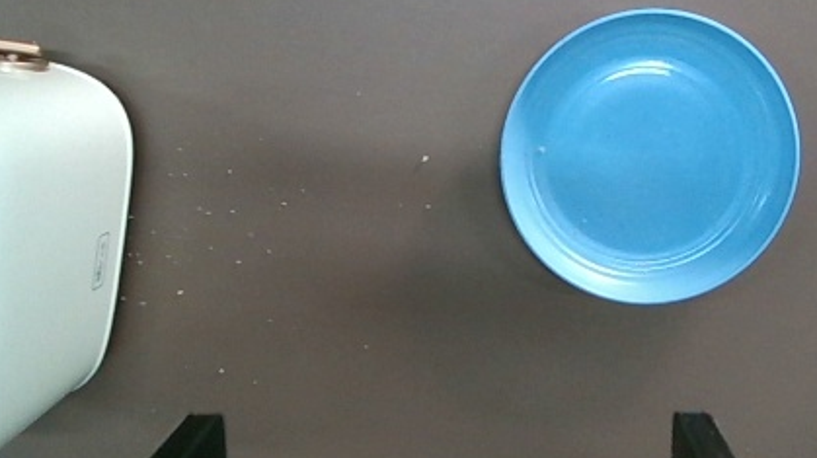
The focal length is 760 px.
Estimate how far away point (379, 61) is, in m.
0.511
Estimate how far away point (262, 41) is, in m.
0.508
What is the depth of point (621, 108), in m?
0.511
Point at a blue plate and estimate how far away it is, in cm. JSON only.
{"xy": [652, 139], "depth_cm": 51.5}
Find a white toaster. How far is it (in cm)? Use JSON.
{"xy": [0, 149], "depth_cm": 37.1}
